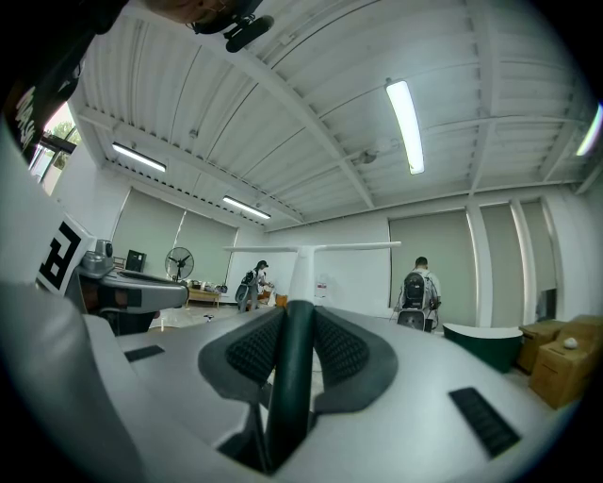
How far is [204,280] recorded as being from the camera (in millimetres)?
3527

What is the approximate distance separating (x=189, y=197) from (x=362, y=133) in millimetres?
4260

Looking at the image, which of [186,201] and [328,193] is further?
[186,201]

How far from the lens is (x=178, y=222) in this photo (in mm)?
3183

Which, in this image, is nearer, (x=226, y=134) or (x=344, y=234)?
(x=226, y=134)

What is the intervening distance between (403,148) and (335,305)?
114.63 inches

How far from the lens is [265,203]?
3.005 m

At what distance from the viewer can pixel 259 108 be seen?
1208 mm

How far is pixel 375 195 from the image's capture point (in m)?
2.518

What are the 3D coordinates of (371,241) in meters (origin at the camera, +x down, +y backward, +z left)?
(0.063, -2.674, -1.377)

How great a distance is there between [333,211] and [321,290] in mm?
1764

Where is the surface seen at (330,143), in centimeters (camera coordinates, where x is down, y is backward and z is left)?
(-106.2, -140.1, -30.6)

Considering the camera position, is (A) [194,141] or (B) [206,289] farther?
(B) [206,289]

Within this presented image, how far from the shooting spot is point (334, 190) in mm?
2577

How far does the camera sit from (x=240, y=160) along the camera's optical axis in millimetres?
2037

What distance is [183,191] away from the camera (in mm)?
3040

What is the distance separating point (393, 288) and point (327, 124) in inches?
106.86

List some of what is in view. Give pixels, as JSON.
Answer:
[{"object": "squeegee", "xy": [301, 262]}]
